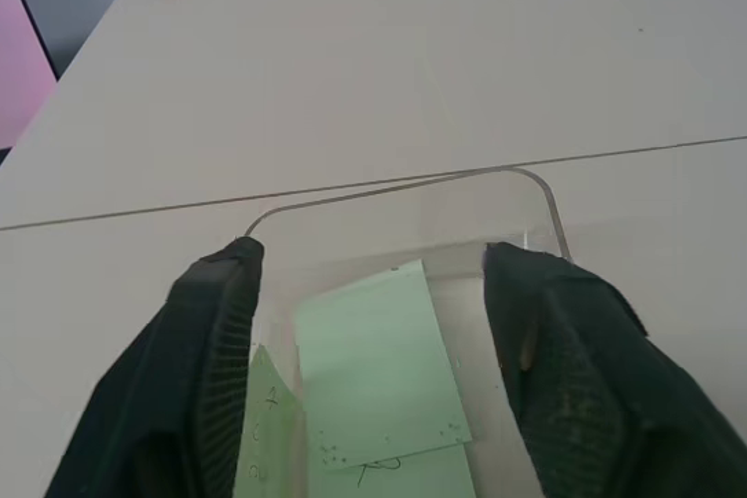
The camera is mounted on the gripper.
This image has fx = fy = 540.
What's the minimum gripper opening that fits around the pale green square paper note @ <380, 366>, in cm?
5.2 cm
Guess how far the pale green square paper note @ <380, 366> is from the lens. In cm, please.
19.3 cm
